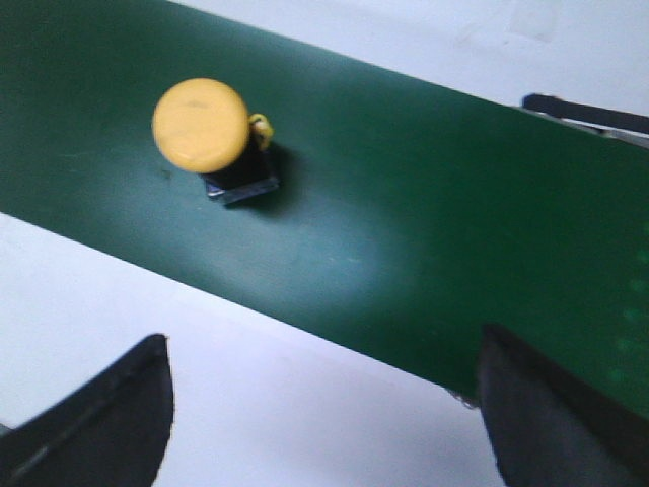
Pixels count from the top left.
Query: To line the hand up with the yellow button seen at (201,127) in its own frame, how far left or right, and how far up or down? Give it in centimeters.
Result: Left 4.8 centimeters, up 4.2 centimeters
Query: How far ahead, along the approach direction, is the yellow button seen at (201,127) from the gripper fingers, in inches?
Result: About 3.5 inches
